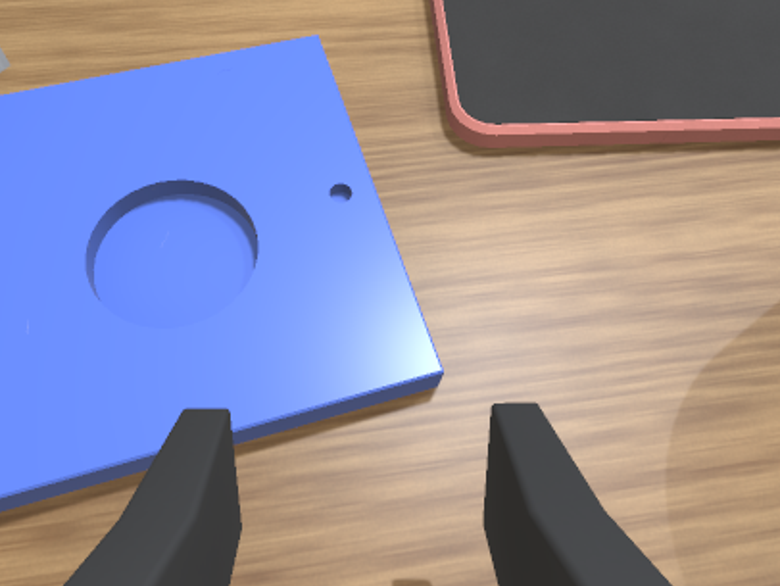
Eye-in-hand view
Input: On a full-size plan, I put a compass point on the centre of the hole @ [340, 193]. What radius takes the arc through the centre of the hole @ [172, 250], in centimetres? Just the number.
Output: 4
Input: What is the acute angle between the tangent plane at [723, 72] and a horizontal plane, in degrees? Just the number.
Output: 0
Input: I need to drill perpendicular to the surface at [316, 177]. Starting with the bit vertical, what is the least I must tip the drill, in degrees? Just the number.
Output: 0
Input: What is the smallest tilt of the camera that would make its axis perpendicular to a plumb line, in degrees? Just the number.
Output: 64
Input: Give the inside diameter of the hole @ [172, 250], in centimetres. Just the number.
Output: 4
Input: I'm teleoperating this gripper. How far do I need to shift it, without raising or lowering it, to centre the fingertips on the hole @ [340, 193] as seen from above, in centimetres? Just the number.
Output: 7
